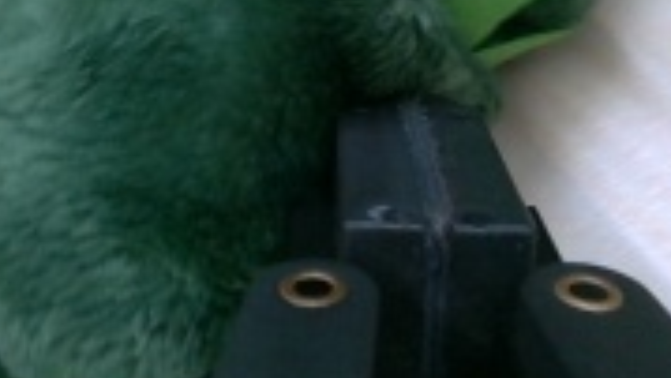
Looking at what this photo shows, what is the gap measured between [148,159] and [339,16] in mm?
26

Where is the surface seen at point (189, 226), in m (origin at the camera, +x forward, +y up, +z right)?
(0.087, -0.004, -0.016)

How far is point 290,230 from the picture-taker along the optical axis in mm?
89

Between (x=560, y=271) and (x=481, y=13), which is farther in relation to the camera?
(x=481, y=13)

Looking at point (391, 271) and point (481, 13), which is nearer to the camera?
point (391, 271)

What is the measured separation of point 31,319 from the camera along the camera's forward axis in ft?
0.278

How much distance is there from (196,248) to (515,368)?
1.36 inches

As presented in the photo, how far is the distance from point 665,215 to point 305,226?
67mm

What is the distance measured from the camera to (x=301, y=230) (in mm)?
88

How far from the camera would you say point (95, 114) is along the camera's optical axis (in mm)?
84

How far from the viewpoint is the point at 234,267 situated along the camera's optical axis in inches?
3.51

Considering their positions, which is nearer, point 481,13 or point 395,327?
point 395,327

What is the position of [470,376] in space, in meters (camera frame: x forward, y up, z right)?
(0.079, -0.017, 0.013)

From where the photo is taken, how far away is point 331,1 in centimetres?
8.9

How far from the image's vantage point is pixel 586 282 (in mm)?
73

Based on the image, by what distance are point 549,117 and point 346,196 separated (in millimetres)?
68

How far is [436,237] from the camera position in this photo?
0.075m

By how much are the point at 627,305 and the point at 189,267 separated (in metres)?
0.043

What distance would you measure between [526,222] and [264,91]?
32mm

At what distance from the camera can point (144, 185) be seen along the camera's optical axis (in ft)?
0.280

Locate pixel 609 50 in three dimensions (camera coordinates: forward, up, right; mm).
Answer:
(140, 24, 47)
